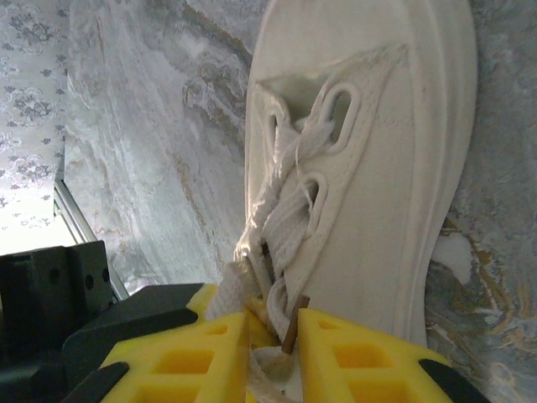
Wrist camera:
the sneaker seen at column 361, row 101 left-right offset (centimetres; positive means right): +3.1
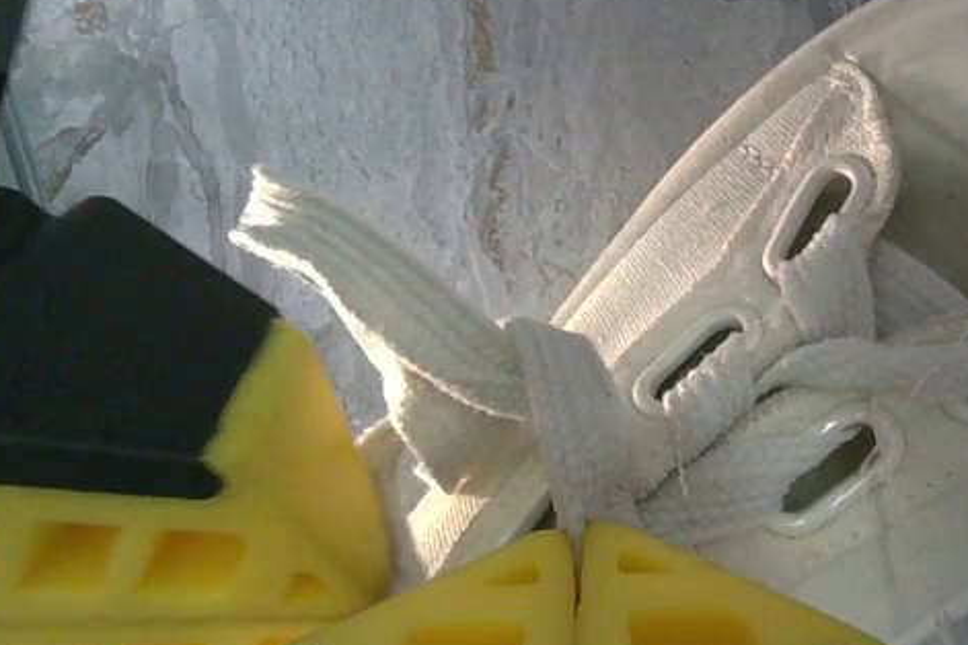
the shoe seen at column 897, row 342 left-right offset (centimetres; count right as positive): +4.7
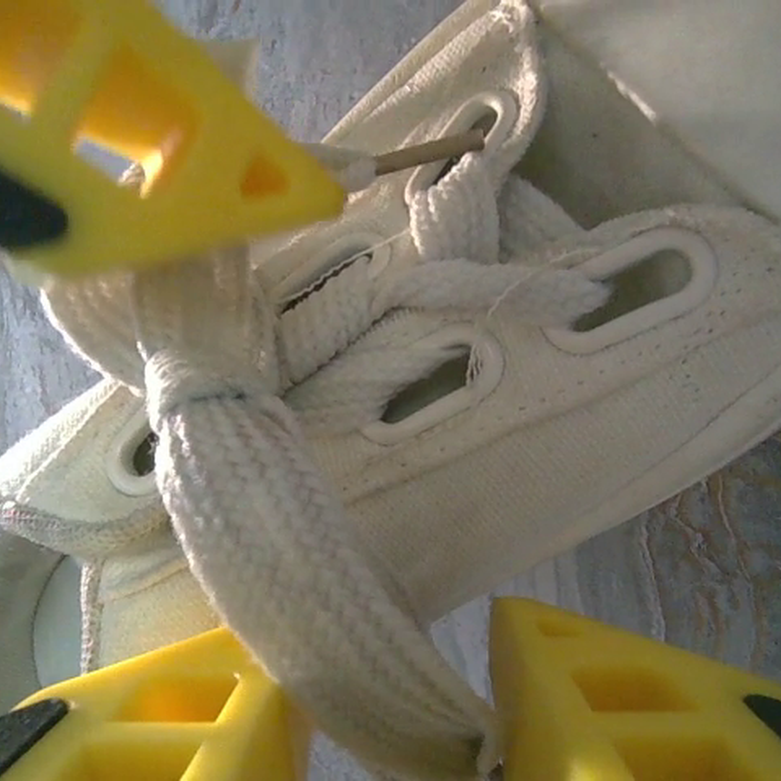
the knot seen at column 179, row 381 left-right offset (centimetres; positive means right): -2.6
